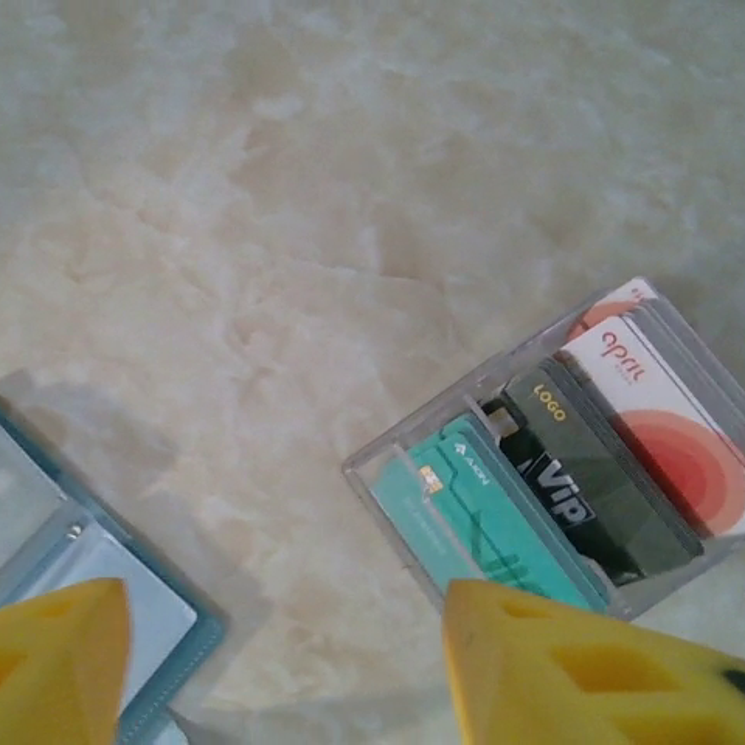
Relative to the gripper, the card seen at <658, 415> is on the right.
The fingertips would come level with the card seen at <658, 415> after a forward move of 12 cm.
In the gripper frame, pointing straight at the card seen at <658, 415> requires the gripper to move down.
